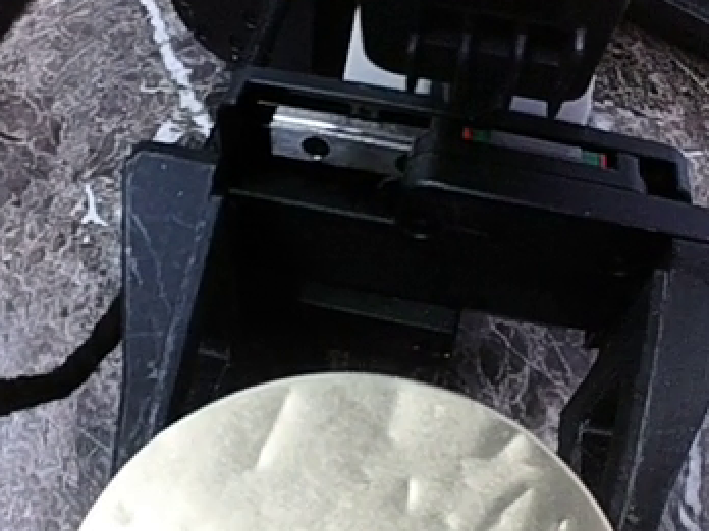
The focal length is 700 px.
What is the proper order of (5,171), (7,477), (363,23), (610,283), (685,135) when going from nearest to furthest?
(363,23) < (610,283) < (7,477) < (5,171) < (685,135)

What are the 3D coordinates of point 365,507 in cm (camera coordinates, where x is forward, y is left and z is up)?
(9.3, -0.2, -3.4)

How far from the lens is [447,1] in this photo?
0.08 m

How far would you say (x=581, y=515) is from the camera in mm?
94

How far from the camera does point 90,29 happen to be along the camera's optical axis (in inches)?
10.13

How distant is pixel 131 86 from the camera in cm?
24.1

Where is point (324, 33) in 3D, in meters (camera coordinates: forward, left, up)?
(0.199, 0.009, 0.069)

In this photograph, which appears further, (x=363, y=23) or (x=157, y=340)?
(x=157, y=340)

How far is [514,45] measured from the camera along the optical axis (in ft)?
0.29

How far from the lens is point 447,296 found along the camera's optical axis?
0.518ft

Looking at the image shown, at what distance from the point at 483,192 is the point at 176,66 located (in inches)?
6.52

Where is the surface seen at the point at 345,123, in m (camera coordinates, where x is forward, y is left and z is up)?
(0.143, 0.002, 0.030)

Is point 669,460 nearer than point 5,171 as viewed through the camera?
Yes

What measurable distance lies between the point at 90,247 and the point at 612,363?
0.493 feet

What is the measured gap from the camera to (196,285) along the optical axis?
0.12 meters

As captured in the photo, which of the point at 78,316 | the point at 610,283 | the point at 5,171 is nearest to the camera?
the point at 610,283

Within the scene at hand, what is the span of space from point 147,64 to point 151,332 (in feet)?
0.54

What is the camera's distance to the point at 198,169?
0.13 meters

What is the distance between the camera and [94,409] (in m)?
0.17

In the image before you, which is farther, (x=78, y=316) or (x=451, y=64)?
(x=78, y=316)

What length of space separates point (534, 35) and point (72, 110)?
19.3cm

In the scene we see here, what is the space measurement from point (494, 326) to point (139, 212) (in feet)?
0.38

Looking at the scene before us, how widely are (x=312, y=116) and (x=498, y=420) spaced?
75mm
